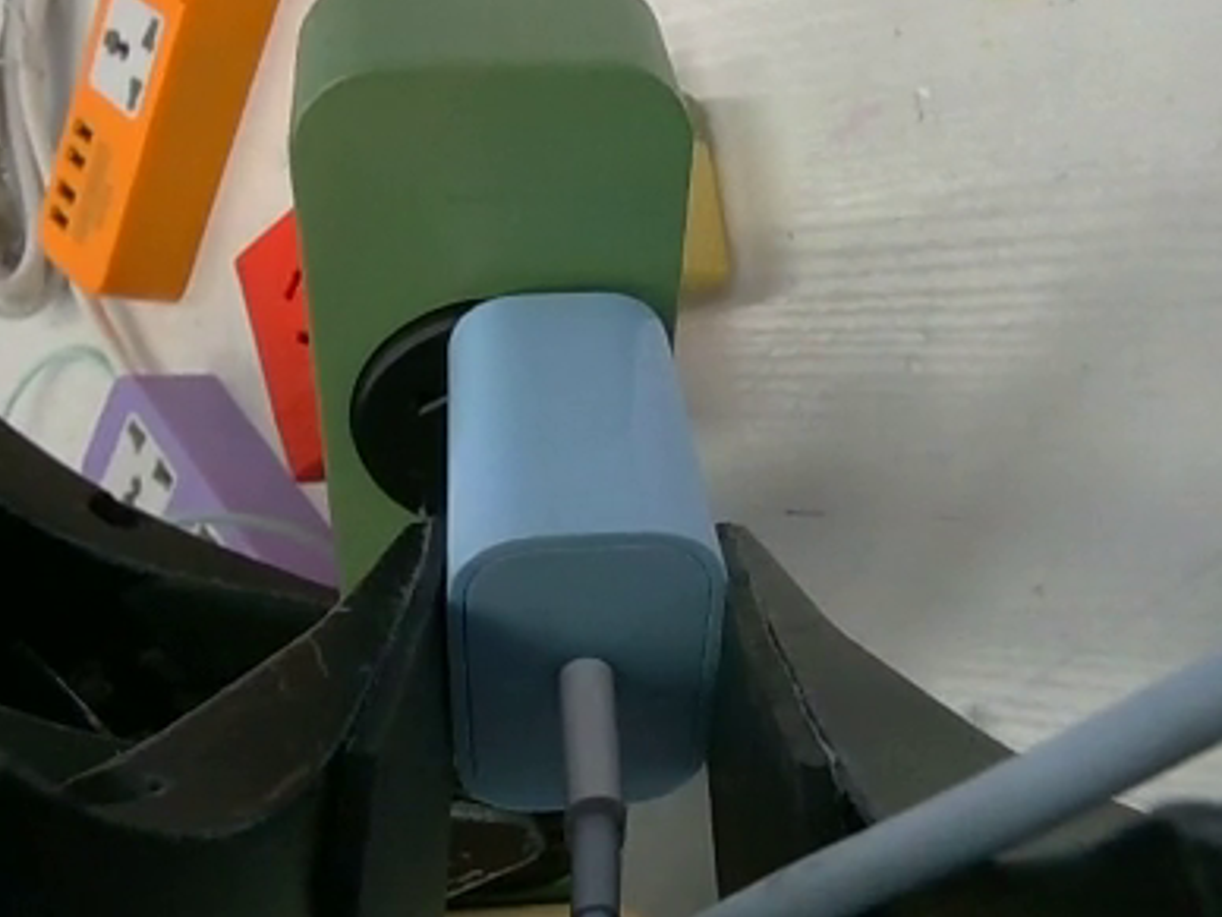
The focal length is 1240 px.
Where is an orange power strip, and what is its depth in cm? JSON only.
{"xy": [181, 42], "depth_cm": 37.1}
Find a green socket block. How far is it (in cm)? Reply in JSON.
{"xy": [486, 102], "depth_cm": 13.9}
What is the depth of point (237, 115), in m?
0.40
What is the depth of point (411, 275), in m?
0.15
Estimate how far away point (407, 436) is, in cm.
16.1
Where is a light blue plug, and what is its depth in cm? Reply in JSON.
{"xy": [571, 483], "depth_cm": 12.2}
